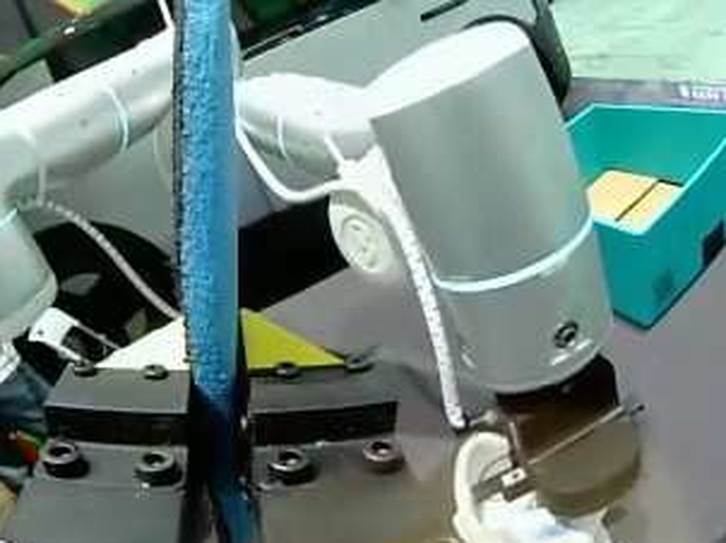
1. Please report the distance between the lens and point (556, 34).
3.05 m
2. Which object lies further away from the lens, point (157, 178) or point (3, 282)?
point (157, 178)
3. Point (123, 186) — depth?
2.45 m
